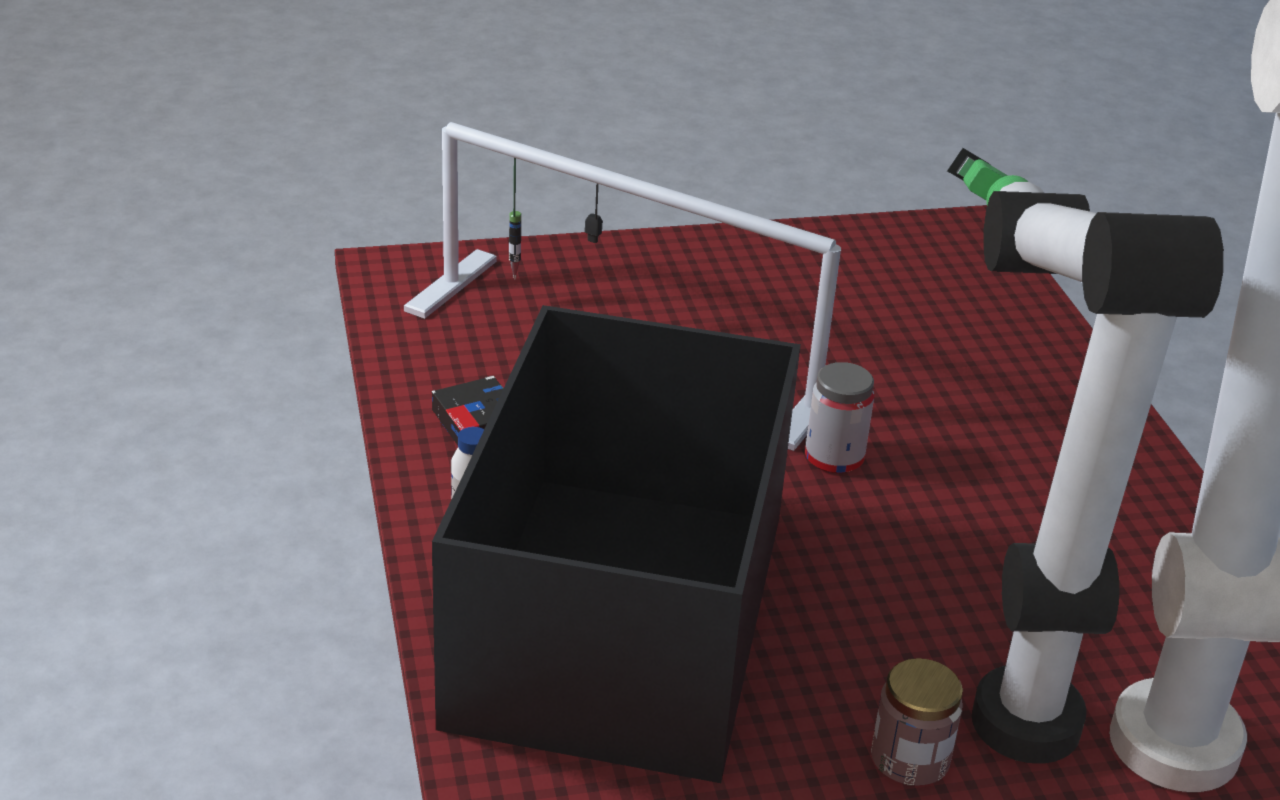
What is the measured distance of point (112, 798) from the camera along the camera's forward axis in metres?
2.653

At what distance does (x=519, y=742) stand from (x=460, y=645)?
118 millimetres

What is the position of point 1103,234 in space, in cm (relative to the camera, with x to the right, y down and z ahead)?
(34.1, -12.2, 131.5)

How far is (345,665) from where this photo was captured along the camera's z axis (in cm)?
290.6

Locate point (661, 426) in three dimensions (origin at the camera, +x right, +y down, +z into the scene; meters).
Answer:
(0.022, 0.027, 1.829)

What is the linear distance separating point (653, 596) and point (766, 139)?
3.187 m

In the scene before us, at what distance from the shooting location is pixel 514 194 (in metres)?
2.090

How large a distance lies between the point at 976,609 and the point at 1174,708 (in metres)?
0.253

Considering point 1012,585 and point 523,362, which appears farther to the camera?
point 523,362

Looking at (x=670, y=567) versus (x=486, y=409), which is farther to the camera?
(x=486, y=409)

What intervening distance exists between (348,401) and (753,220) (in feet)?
5.669

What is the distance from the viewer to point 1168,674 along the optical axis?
1.562 meters

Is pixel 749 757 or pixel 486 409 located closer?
pixel 749 757

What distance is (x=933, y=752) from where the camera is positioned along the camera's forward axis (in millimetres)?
1548

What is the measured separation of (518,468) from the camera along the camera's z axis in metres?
1.755

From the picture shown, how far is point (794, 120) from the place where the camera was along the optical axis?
4622 mm

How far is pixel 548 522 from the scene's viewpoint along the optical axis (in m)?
1.846
